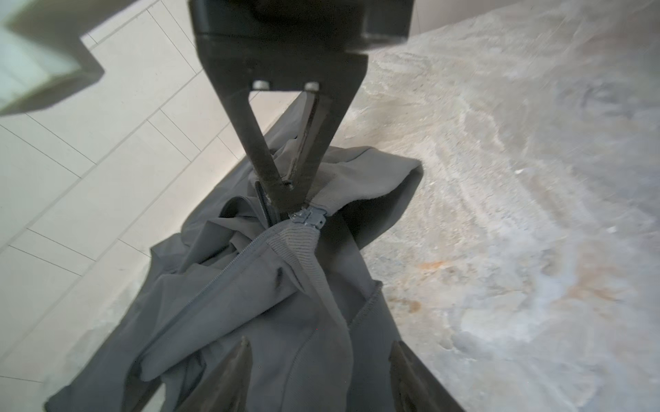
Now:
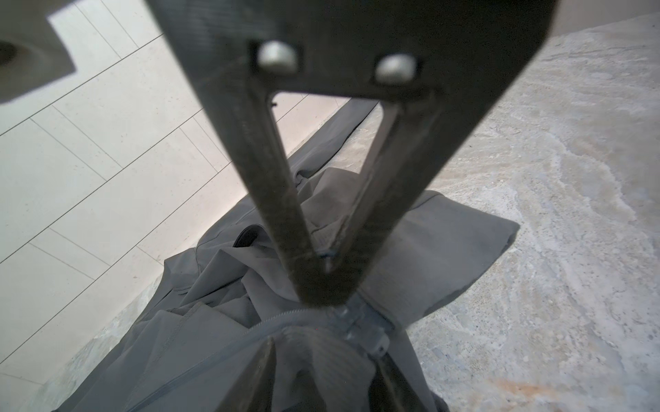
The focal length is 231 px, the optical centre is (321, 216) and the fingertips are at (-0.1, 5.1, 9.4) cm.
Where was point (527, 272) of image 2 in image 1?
[439, 195]
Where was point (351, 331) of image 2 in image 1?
[306, 221]
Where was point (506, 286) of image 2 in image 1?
[427, 207]
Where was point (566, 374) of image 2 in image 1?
[457, 249]
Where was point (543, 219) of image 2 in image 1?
[451, 159]
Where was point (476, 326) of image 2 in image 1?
[407, 237]
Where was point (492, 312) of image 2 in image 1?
[417, 226]
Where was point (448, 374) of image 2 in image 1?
[389, 269]
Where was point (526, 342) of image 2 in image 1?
[437, 238]
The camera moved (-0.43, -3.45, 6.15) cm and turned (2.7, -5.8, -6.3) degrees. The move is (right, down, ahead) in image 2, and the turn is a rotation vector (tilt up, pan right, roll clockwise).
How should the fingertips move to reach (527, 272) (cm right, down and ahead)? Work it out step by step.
In image 1: (439, 195)
Lens distortion: small
Corrected for the turn = (439, 195) rotated by (-2.7, 5.8, 6.3) degrees = (471, 220)
Parallax in x = 471 - 527 = -56 px
Pixels from centre = 471 - 321 = 150 px
Depth = (focal length * move right - pixels from centre * move ahead) / parallax = (231 * (-0.43) - 150 * 6.15) / (-56) = (-99.33 - 922.5) / (-56) = -1021.83 / (-56) = 18.2 cm
Right of the camera ~ 16.3 cm
Down from the camera ~ 4.1 cm
Offset = (right, down, depth) - fingertips = (16.3, 4.1, 18.2) - (-0.1, 5.1, 9.4) = (16.4, -1.0, 8.8) cm
Between the fingers? no
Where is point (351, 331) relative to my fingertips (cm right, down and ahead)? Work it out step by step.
In image 1: (306, 221)
Lens distortion: small, but non-square pixels can throw off triangulation
Depth by eye ~ 8.9 cm
Right of the camera ~ 1.2 cm
Down from the camera ~ 4.1 cm
Offset = (right, down, depth) - fingertips = (1.2, 4.1, 8.9) - (-0.1, 5.1, 9.4) = (1.3, -1.0, -0.5) cm
Between the fingers? maybe
